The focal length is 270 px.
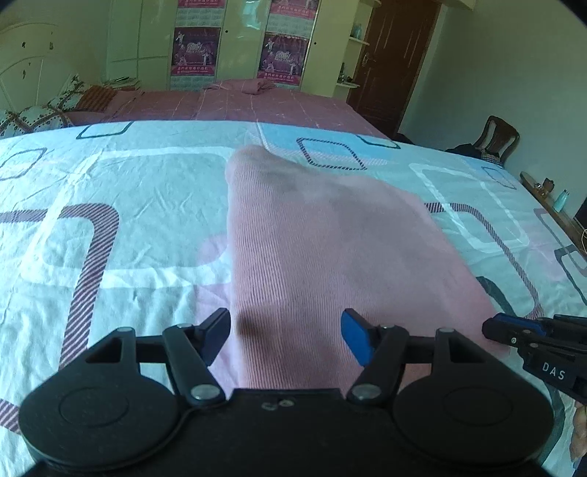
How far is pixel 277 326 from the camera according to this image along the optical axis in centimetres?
15.9

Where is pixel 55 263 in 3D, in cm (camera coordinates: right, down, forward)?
(-21.5, 1.3, 18.6)

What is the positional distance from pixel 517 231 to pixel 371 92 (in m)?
2.933

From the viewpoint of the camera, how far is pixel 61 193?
0.252 meters

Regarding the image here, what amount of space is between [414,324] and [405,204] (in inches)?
7.03

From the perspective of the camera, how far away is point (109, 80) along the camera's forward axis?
1.586 m

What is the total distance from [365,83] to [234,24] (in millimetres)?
1639

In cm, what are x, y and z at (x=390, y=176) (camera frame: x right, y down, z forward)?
(17.4, -12.2, 42.4)

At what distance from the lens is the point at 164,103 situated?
130.8cm

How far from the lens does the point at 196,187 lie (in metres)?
0.304

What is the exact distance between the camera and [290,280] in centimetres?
17.9

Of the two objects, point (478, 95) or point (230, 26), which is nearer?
point (230, 26)

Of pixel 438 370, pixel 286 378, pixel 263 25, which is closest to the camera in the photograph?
pixel 438 370

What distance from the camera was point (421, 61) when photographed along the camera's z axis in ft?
7.950

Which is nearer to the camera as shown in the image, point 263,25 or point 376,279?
point 376,279

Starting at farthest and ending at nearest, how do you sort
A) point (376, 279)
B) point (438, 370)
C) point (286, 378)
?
point (376, 279), point (286, 378), point (438, 370)

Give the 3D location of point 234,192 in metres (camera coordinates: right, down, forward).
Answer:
(-0.047, -0.051, 0.236)

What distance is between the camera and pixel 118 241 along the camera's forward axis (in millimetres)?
225

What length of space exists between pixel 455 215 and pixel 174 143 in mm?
460

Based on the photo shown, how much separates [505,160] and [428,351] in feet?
8.396

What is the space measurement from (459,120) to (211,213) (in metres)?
2.966

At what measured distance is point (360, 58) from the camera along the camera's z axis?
2356 mm
